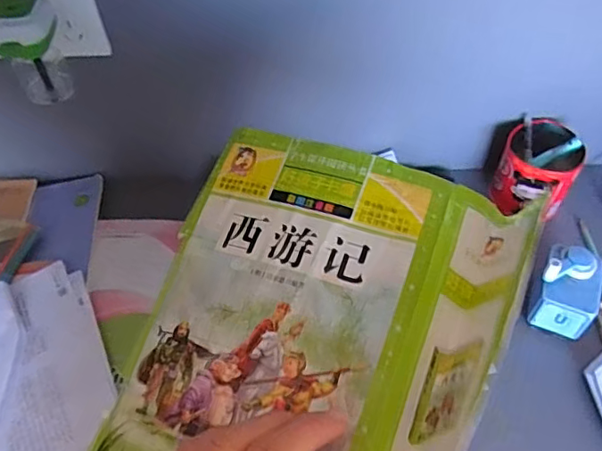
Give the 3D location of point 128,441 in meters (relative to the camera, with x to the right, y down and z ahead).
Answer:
(-0.096, 0.121, 0.301)

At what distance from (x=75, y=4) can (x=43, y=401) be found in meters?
0.386

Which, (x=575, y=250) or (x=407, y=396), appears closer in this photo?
(x=407, y=396)

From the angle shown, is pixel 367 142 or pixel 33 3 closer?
pixel 33 3

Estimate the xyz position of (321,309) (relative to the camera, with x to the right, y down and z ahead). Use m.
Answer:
(0.012, 0.048, 0.309)

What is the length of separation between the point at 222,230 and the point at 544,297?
367 millimetres

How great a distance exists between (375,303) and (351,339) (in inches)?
0.97

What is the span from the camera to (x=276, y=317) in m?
0.308

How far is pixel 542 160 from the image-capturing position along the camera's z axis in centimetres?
66.1

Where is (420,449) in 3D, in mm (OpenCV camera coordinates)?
(61, 114, 272)

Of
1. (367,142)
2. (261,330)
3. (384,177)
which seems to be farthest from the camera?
(367,142)

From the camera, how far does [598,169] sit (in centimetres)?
72.2

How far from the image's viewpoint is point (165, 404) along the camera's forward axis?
30.4 cm

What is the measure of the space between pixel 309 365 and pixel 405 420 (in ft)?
0.188

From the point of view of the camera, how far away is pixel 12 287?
23.55 inches

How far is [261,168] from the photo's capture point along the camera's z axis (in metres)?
0.363

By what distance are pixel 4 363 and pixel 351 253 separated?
40.6 centimetres

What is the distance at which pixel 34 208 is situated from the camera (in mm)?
709

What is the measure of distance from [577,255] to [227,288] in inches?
16.24

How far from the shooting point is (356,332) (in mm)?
298

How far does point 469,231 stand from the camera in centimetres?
33.1

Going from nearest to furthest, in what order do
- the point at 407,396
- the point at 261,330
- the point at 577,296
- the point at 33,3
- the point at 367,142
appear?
the point at 407,396 < the point at 261,330 < the point at 33,3 < the point at 577,296 < the point at 367,142

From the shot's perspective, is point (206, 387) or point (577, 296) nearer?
point (206, 387)
